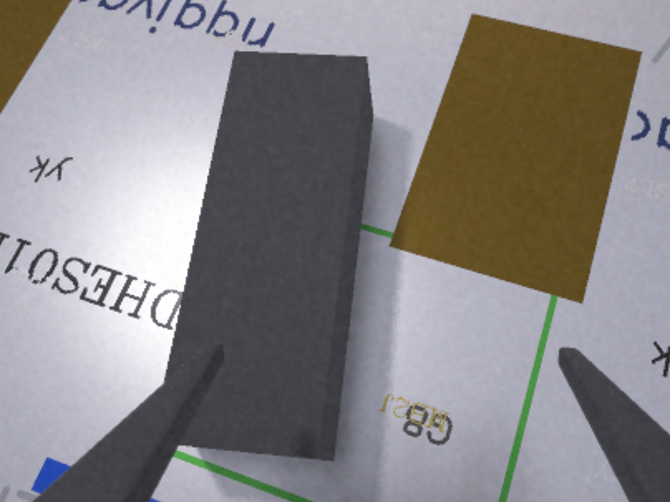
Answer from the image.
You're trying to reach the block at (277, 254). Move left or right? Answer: Left, no doubt.
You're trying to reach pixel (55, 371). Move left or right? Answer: Left, no doubt.
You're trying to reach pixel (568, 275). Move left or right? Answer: Right, no doubt.
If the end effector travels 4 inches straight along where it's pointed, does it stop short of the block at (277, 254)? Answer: No
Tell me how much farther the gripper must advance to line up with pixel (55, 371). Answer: About 7.6 centimetres, forward only.
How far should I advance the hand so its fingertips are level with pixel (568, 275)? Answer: About 9.7 centimetres, forward only.
